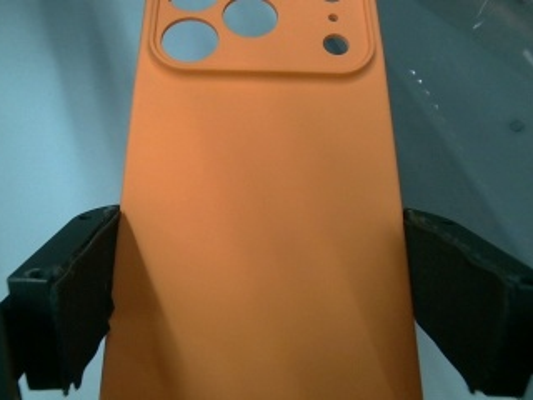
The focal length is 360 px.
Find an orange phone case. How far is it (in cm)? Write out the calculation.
Pixel: (264, 314)
Opposite edges: (122, 200), (398, 200)
Size in the image = 398 - 122 = 276 px
Physical size ≈ 6.5 cm
Depth = focal length * physical size / size in the image = 360 * 6.5 / 276 = 8.5 cm
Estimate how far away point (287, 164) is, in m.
0.086
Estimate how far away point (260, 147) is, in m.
0.088
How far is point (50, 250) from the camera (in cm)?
6.7
